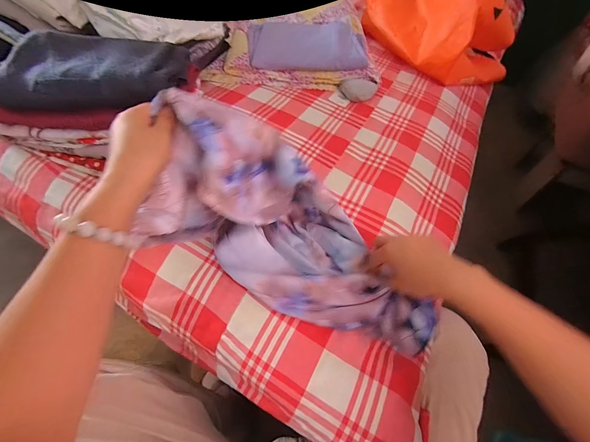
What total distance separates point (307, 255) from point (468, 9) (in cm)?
68.1

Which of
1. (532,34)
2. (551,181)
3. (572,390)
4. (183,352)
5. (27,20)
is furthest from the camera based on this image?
(532,34)

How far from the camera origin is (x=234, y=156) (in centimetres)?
32.3

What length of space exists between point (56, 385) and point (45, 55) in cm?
54.7

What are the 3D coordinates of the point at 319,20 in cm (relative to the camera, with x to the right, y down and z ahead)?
(7.5, -60.4, 84.9)

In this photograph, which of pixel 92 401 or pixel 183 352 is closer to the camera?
pixel 92 401

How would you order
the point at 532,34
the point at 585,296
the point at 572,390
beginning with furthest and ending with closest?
the point at 532,34 → the point at 585,296 → the point at 572,390

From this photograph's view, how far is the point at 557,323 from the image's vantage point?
0.884 ft

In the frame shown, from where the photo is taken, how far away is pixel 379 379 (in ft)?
1.22

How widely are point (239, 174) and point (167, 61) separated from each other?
1.129 feet

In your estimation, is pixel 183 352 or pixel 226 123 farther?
pixel 183 352

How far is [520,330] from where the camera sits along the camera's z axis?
0.28 metres

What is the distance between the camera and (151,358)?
795mm

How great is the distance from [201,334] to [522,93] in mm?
1945

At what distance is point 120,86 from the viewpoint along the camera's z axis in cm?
44.1

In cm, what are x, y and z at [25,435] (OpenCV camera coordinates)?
(-19.2, 15.3, 20.2)

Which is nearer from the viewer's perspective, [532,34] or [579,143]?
[579,143]

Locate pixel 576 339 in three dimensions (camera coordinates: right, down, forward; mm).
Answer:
(258, 109, 260)

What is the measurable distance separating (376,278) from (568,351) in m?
0.20

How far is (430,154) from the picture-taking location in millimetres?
641

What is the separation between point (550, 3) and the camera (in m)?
1.35

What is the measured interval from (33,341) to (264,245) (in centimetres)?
26.6

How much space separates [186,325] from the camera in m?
0.42
